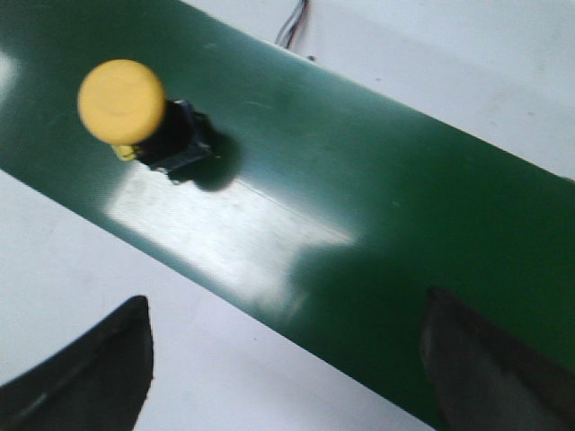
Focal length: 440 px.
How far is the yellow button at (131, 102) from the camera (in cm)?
14.7
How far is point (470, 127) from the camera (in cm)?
31.6
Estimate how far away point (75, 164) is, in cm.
26.9
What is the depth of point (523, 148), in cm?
31.0
